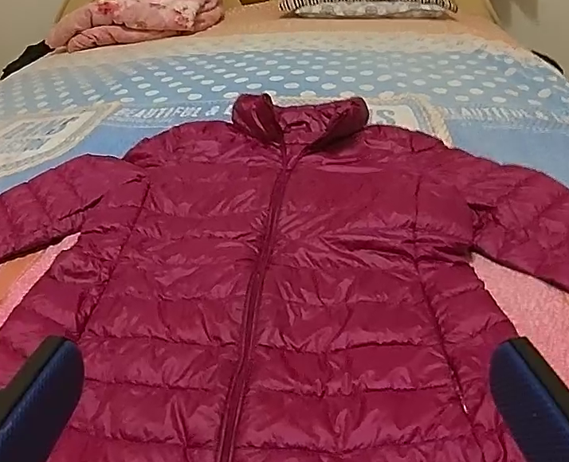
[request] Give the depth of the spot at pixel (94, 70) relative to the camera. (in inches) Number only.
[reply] 45.9
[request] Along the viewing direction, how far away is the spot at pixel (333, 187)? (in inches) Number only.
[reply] 21.4
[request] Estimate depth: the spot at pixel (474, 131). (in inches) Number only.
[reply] 27.6
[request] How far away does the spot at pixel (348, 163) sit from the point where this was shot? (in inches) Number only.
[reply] 23.5
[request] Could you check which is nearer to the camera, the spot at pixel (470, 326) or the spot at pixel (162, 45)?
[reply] spot at pixel (470, 326)
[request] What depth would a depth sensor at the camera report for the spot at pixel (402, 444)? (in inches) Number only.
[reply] 10.9
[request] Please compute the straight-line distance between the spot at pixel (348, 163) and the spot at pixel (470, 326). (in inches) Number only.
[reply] 11.6
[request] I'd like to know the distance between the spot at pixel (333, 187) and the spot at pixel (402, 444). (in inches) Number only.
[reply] 12.7
